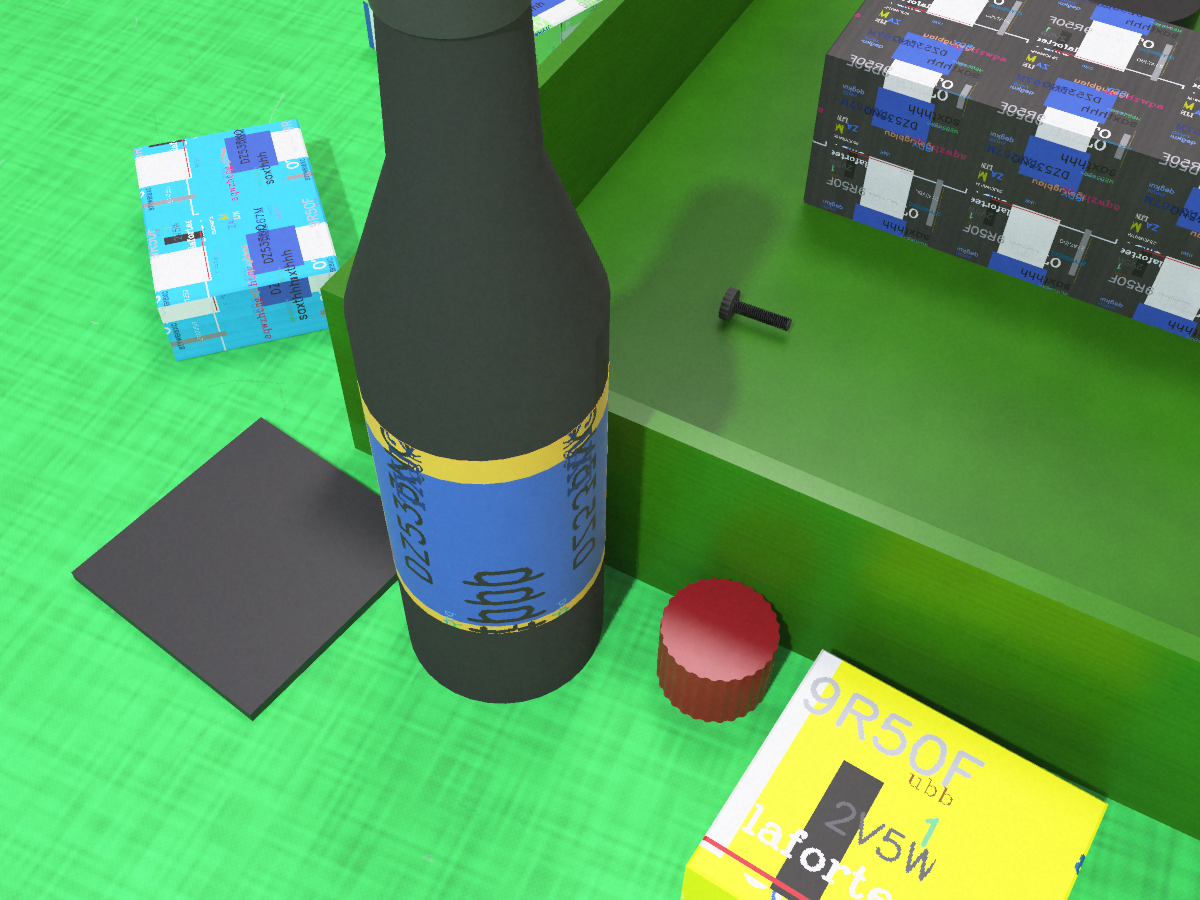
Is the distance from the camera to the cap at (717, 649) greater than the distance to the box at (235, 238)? nope
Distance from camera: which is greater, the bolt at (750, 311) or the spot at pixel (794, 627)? the bolt at (750, 311)
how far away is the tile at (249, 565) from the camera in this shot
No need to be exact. 408 millimetres
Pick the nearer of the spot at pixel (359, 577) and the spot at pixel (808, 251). the spot at pixel (359, 577)
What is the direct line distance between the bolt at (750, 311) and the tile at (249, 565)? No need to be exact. 196 millimetres
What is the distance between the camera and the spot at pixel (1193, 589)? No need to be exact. 407 millimetres
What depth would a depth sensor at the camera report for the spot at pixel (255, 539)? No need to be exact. 414 millimetres
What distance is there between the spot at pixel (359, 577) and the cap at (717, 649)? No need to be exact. 116 millimetres
